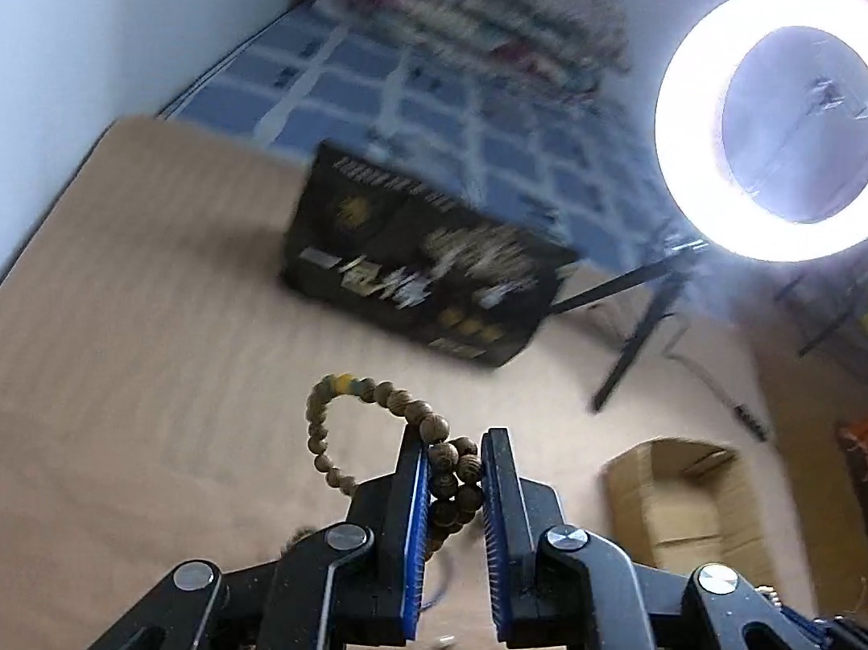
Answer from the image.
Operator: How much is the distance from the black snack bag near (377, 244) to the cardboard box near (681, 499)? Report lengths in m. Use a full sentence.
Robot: Measured in 3D, the distance from the black snack bag near (377, 244) to the cardboard box near (681, 499) is 0.400 m.
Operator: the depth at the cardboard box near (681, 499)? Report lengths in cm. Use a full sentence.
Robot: The camera sees the cardboard box near (681, 499) at a depth of 46.1 cm.
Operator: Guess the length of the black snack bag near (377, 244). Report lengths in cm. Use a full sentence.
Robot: The maximum extent of the black snack bag near (377, 244) is roughly 23.1 cm.
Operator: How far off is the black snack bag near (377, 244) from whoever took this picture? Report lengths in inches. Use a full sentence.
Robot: In this image, the depth of the black snack bag near (377, 244) is roughly 15.8 in.
